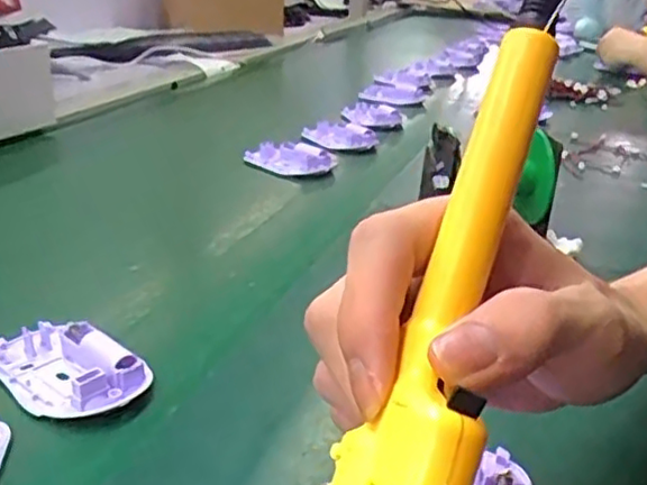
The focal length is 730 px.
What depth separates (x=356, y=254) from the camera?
0.19m

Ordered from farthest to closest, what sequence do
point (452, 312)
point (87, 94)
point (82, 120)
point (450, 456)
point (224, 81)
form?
1. point (224, 81)
2. point (87, 94)
3. point (82, 120)
4. point (452, 312)
5. point (450, 456)

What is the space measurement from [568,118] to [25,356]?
79.7cm

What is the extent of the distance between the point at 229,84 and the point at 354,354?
0.96m

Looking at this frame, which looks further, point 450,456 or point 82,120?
point 82,120

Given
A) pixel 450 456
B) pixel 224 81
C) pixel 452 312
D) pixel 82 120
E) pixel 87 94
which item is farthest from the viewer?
pixel 224 81

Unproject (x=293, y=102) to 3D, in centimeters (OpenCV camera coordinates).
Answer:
(-5.4, -25.4, 133.6)

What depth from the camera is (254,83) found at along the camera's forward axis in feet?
3.86

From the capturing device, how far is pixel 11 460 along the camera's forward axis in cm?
31.7

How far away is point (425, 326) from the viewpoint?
7.53 inches

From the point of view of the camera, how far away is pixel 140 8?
1154 mm

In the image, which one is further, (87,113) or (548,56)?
(87,113)

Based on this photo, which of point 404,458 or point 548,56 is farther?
point 548,56

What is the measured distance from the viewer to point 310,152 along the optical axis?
0.70 m

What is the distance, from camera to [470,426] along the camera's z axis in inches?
6.49

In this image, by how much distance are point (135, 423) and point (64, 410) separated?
1.35 inches

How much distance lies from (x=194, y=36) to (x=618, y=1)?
856 mm

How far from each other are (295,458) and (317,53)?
1219 millimetres

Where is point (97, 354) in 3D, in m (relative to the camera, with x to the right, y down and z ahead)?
(-0.117, 0.058, 0.377)

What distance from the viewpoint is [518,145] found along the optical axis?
7.85 inches

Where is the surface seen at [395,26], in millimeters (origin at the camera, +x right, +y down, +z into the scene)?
(177, -527, 1796)

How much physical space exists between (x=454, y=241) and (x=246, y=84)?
3.271 ft

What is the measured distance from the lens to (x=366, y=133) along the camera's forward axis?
77.9cm
